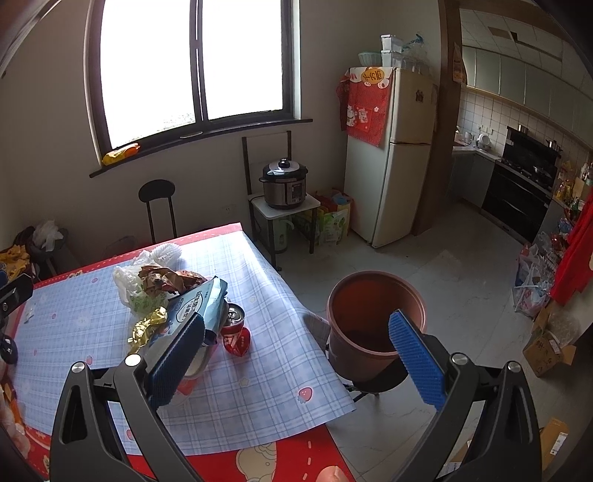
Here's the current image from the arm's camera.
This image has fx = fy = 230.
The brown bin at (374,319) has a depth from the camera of 0.67 meters.
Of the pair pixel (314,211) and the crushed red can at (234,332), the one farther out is pixel (314,211).
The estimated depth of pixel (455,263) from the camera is 1.63 meters.
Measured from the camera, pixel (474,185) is 2.29 meters away.
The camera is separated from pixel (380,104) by 1.19 meters.
